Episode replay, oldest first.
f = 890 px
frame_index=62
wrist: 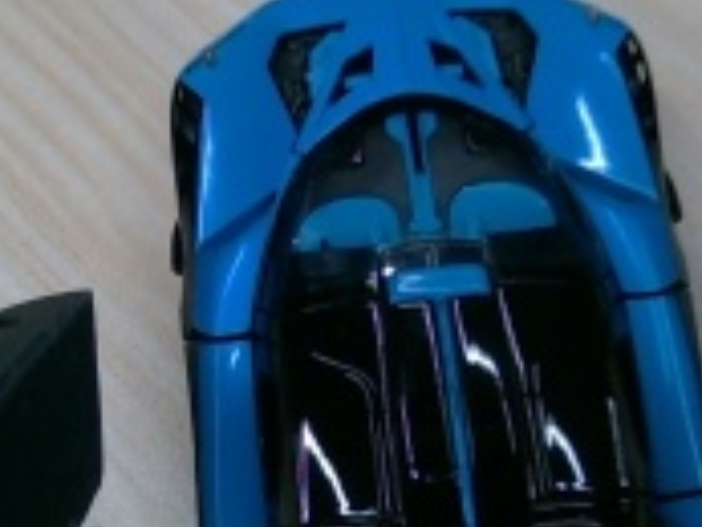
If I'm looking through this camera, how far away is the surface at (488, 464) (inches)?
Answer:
Roughly 3.8 inches.
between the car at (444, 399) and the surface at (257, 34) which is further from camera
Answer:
The more distant is the surface at (257, 34).
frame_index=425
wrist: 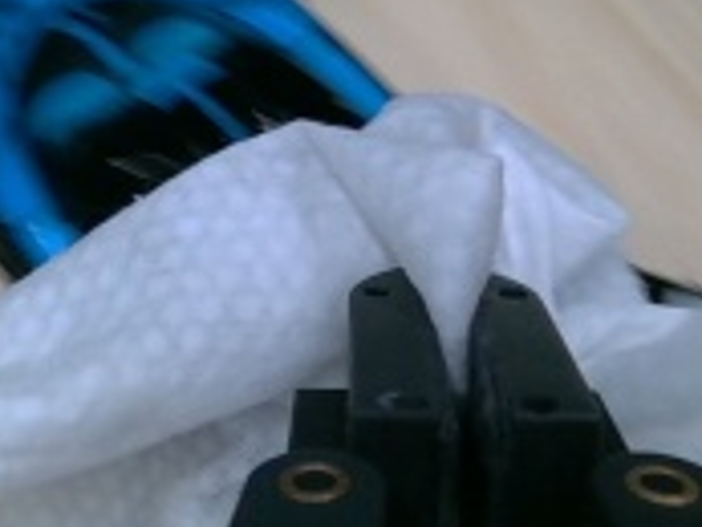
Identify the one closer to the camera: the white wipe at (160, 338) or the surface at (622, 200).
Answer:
the white wipe at (160, 338)
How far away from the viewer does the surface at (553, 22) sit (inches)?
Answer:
7.3 inches, roughly.
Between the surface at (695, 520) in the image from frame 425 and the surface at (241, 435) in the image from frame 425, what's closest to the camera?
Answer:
The surface at (695, 520) in the image from frame 425 is the nearer one.
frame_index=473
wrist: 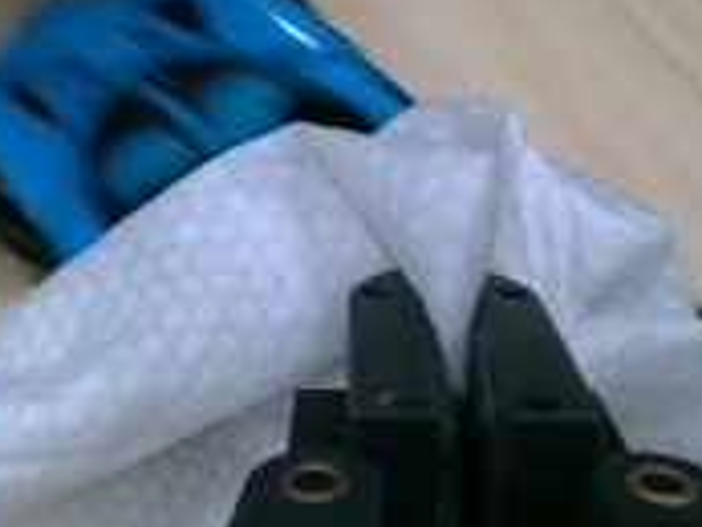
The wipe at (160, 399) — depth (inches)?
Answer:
3.7 inches.
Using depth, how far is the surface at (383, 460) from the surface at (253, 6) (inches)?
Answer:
About 4.1 inches.
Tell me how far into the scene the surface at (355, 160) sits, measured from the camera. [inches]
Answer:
It's roughly 4.1 inches from the lens.
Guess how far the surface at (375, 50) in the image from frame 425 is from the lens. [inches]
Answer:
The surface at (375, 50) in the image from frame 425 sits about 6.9 inches away.
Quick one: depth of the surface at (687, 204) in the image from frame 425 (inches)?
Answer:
6.6 inches, roughly.
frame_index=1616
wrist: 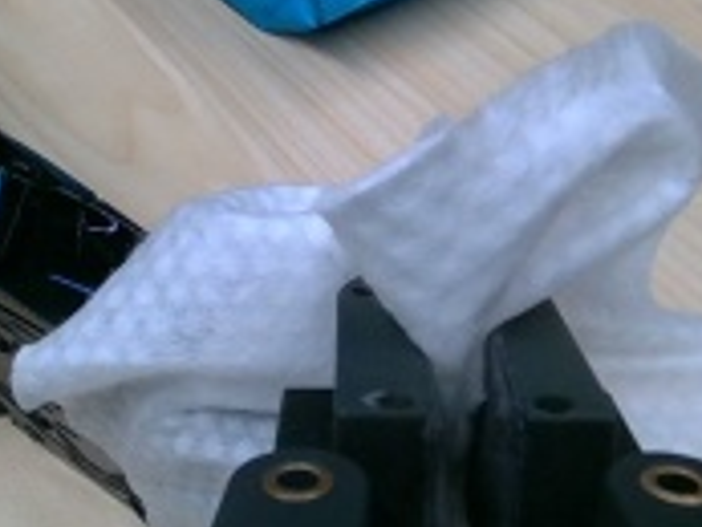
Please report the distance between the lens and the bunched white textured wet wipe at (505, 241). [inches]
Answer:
Approximately 3.6 inches.
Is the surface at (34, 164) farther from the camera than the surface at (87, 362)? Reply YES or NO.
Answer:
YES
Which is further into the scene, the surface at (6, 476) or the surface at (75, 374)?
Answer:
The surface at (6, 476) is more distant.
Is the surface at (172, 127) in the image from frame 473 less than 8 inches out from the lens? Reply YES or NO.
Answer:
YES
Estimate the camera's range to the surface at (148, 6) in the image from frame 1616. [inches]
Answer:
It's 10.7 inches away.
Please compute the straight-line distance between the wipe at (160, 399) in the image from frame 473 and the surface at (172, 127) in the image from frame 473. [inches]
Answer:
2.5 inches or so.
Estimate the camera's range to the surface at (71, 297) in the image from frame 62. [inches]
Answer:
3.5 inches, roughly.
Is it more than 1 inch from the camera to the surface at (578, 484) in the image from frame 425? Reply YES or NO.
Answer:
YES
